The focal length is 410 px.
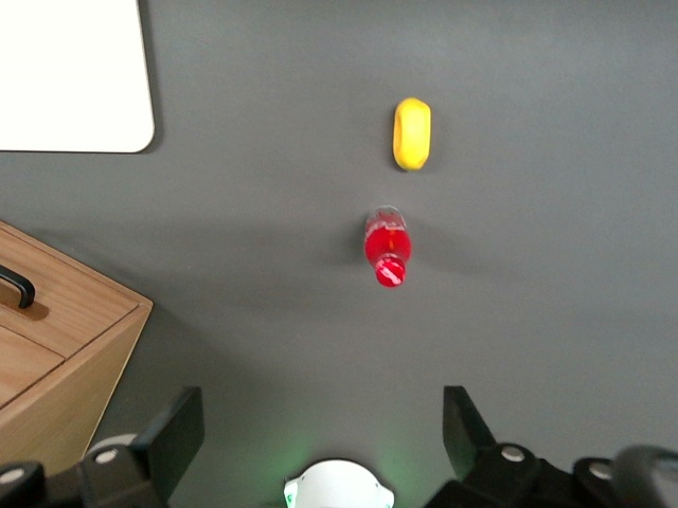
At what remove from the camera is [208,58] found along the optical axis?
1.635ft

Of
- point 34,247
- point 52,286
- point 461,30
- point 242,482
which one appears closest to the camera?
point 461,30

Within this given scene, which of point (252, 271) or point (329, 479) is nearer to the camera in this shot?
point (252, 271)

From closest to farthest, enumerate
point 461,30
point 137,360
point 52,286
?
point 461,30 < point 52,286 < point 137,360

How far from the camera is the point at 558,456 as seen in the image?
0.660 metres

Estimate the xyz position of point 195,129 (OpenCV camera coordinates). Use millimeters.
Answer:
(-192, -162, 526)

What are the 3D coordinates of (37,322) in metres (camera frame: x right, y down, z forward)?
(-0.354, 0.079, 0.467)

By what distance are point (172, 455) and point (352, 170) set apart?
45.2 centimetres

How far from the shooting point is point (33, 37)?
1.637 feet

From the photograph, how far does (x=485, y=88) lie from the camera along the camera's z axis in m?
0.492

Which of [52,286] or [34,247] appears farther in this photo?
[34,247]

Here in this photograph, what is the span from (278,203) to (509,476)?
495mm

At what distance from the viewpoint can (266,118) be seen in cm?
51.7

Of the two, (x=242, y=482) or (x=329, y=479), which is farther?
(x=242, y=482)

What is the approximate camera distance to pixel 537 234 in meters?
0.545

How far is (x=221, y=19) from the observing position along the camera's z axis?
484 mm

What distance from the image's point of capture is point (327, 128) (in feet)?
1.696

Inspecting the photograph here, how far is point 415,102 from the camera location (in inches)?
18.46

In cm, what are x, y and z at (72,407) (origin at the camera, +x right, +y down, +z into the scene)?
(-33.8, 19.2, 50.4)

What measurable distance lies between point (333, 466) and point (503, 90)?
0.617 m

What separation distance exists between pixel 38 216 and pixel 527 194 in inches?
26.60

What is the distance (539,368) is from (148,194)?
0.619 metres

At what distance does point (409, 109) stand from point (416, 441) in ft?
1.690
